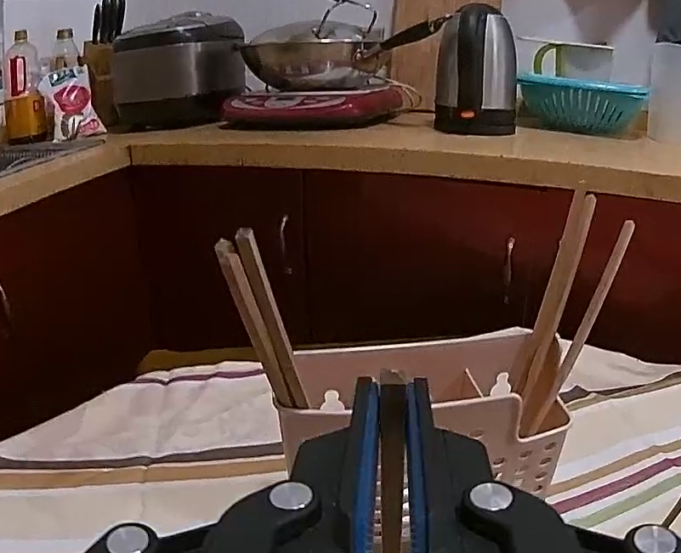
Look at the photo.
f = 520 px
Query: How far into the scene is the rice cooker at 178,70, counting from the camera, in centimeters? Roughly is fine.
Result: 97 cm
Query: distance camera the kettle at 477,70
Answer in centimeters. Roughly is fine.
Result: 80 cm
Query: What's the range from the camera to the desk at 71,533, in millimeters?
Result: 342 mm
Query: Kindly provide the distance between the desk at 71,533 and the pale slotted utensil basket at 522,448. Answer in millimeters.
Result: 346 mm
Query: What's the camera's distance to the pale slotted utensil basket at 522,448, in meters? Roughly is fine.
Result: 0.30 m
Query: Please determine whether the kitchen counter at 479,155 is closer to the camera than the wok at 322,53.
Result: yep
